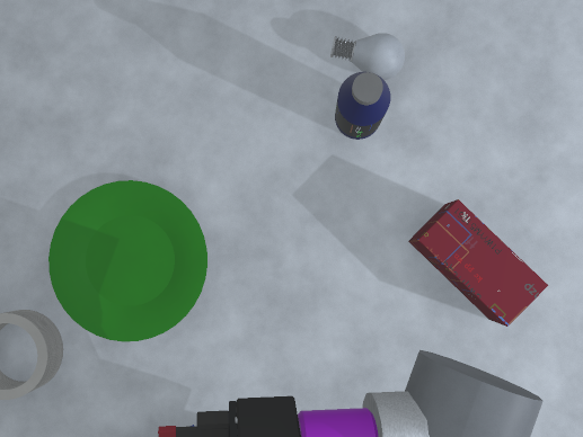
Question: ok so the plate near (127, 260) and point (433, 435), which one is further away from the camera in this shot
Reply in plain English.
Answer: The plate near (127, 260) is the farther one.

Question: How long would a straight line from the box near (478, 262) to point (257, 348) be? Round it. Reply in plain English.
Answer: Roughly 27 cm.

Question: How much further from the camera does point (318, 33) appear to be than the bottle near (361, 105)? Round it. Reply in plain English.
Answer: Roughly 13 cm farther from the camera.

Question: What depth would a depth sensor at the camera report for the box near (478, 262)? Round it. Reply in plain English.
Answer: Roughly 70 cm from the viewpoint.

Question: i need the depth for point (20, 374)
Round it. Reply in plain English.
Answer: I'd say 78 cm.

